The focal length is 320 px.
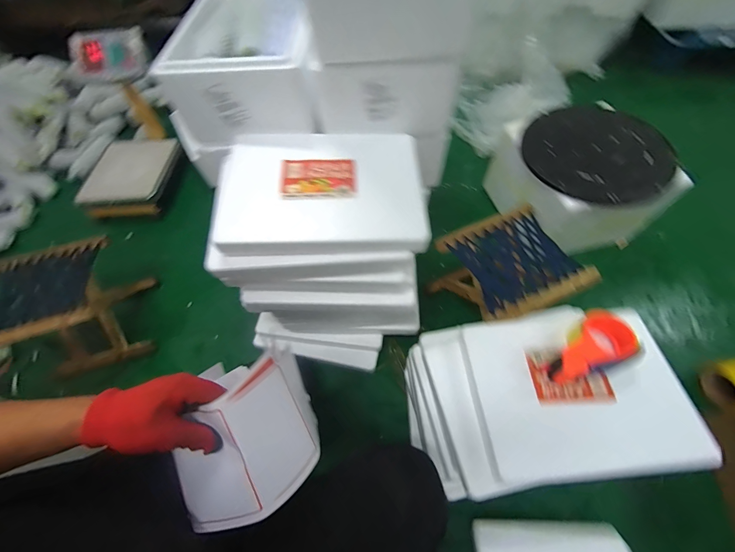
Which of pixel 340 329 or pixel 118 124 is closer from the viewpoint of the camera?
pixel 340 329

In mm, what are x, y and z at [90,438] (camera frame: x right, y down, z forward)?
(-267, 156, 304)

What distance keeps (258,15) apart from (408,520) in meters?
0.92

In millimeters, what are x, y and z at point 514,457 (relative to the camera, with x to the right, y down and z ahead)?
(229, 282, 491)

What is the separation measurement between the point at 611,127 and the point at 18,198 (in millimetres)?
2062

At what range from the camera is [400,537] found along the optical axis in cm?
44.3

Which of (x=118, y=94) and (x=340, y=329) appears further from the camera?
(x=118, y=94)

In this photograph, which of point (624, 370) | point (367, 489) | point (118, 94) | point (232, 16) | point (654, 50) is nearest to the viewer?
point (367, 489)

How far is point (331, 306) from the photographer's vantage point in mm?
645

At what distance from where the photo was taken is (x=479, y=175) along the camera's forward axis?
4.013 feet

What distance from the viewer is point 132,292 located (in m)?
0.97

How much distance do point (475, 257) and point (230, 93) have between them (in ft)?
1.98

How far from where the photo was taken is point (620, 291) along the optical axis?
100.5 cm

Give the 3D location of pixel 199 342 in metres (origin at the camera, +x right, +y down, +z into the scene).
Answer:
(-0.485, 0.192, 0.912)

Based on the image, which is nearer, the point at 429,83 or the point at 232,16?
the point at 429,83

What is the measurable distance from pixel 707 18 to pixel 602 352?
1851mm

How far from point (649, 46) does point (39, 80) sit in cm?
275.6

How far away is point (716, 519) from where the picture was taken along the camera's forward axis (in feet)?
2.02

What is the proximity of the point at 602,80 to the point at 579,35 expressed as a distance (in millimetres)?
242

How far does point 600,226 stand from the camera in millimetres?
880

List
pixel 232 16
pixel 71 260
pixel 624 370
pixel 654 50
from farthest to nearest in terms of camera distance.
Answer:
pixel 654 50 → pixel 71 260 → pixel 232 16 → pixel 624 370

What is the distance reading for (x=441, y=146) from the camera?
2.193 ft

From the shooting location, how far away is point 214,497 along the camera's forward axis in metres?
0.37
